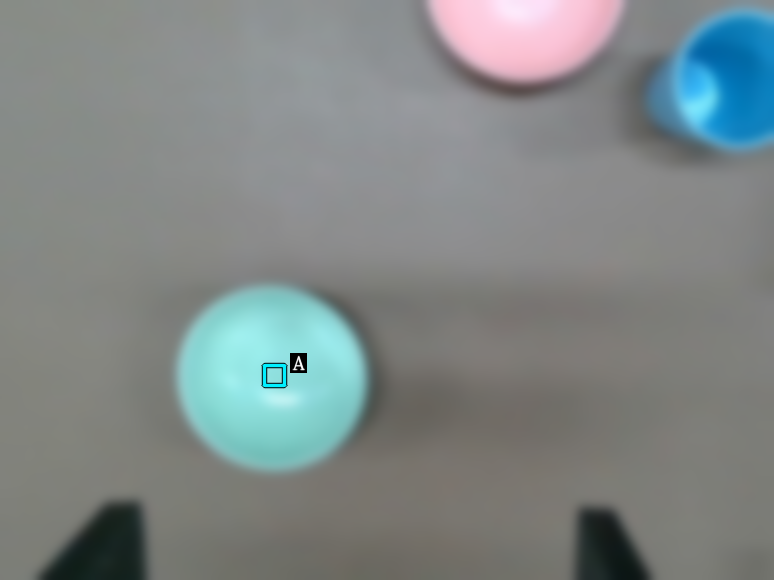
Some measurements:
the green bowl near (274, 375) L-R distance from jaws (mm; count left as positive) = 95
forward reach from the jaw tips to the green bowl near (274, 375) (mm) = 406
